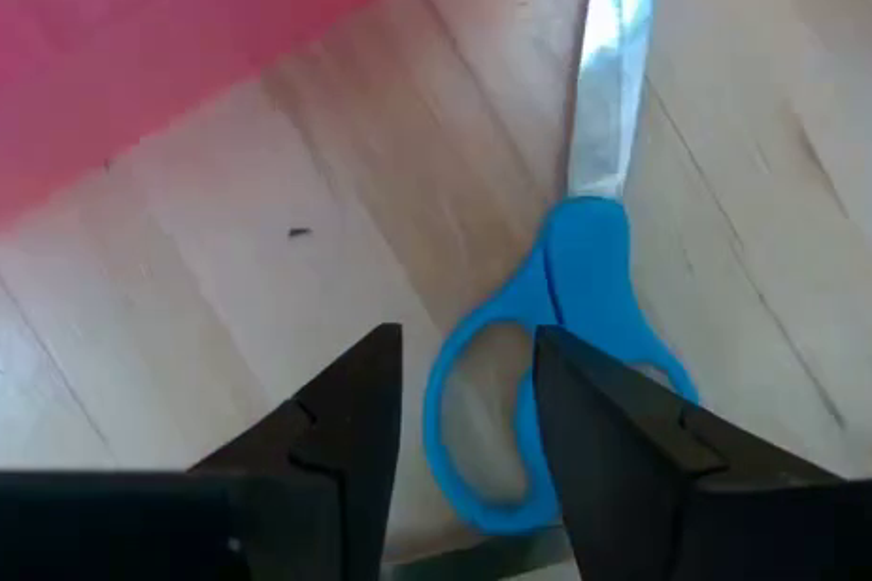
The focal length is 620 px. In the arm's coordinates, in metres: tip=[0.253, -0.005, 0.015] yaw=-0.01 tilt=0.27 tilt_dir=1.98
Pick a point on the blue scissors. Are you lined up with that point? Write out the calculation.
Blue scissors: pixel (559, 310)
Spot straight below the gripper: (473, 313)
Error right in the picture ≈ 0.019 m
Error up in the picture ≈ 0.002 m
Picture right, in the arm's axes = (cos(yaw), sin(yaw)) = (cos(-0.01), sin(-0.01)) = (1.000, -0.010)
Picture up, in the arm's axes = (-sin(yaw), cos(yaw)) = (0.010, 1.000)
Move = error right * picture right + error up * picture up = 0.019 * (1.000, -0.010) + 0.002 * (0.010, 1.000) = (0.019, 0.002) m
New position = tip + move = (0.253, -0.005) + (0.019, 0.002) = (0.272, -0.003) m
Length of the move = sqrt(0.019^2 + 0.002^2) = 0.019 m
Lined up (within 0.02 m)? 0.019 < 0.02, so yes
